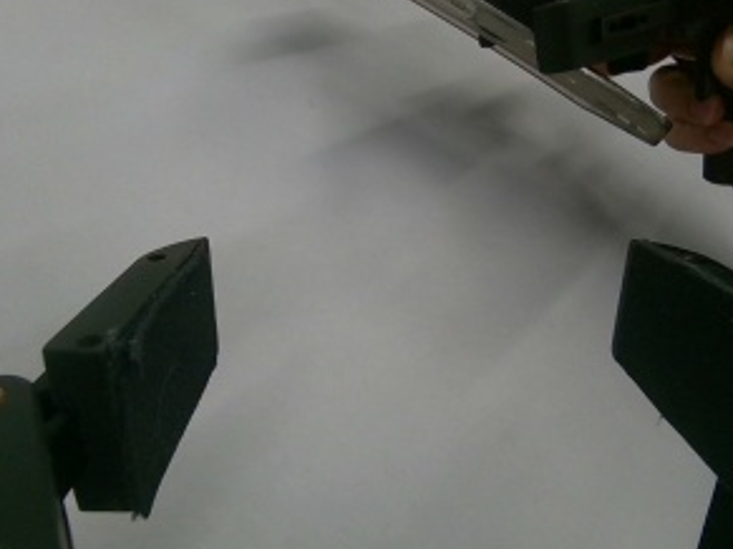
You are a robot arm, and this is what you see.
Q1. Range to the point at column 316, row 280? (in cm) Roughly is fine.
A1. Depth: 20 cm.

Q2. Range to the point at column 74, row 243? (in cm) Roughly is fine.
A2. Depth: 17 cm.

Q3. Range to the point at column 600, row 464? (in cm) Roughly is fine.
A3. Depth: 23 cm.

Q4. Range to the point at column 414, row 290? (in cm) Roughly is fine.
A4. Depth: 22 cm.

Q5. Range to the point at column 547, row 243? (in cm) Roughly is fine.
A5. Depth: 28 cm.

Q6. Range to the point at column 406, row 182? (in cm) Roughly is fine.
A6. Depth: 25 cm.

